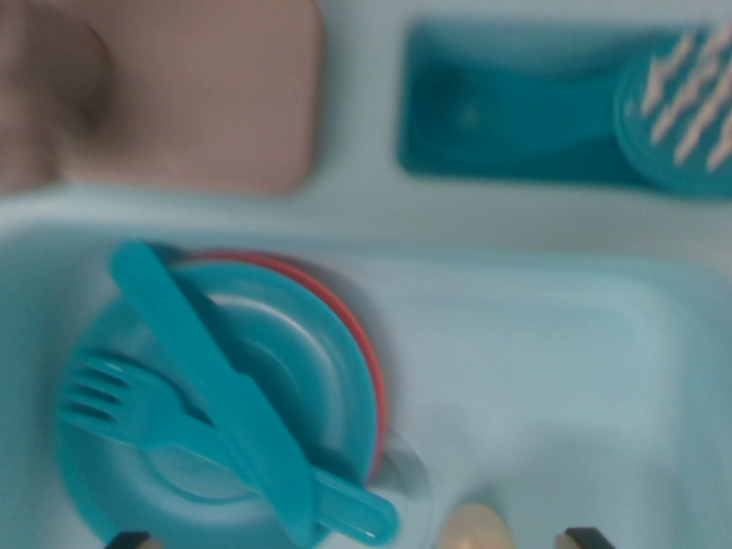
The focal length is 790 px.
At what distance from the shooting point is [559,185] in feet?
0.621

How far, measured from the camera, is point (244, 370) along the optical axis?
242mm

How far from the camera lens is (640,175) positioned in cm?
19.0

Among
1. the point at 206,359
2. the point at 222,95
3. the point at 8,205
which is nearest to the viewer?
the point at 222,95

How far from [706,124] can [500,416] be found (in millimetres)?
112

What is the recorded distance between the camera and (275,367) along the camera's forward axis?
0.244m

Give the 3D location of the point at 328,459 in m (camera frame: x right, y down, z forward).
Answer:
(-0.011, 0.056, 0.241)

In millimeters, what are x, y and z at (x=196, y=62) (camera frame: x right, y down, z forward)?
(-37, -47, 175)

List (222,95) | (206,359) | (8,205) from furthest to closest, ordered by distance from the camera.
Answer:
(206,359)
(8,205)
(222,95)

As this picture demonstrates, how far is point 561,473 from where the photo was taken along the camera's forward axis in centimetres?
25.1

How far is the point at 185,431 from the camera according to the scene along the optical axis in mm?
242

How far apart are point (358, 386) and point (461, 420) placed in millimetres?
37

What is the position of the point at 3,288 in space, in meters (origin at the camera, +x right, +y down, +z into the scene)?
(-0.098, 0.004, 0.216)

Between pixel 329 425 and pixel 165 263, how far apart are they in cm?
7.1

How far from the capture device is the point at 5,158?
0.144 meters

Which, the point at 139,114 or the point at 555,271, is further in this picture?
the point at 555,271

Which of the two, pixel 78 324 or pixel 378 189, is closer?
pixel 378 189

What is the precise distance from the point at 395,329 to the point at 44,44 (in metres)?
0.137

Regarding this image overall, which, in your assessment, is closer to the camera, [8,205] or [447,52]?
[8,205]

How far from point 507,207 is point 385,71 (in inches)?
1.72

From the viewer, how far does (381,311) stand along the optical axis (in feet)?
0.825

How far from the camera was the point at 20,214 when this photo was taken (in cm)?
19.6

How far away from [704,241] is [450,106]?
0.262 ft
